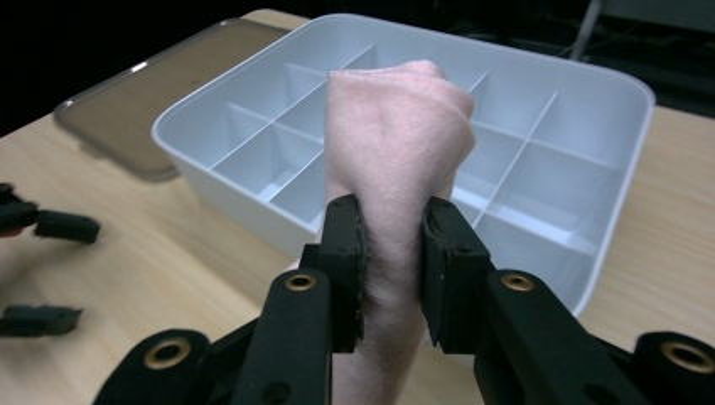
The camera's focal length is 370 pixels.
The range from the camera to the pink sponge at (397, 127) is 9.2 centimeters.
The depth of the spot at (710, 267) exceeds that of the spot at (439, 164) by 15.5 centimeters.
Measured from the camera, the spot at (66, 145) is 40.3 centimeters away.
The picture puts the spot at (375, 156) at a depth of 9.3 centimeters.
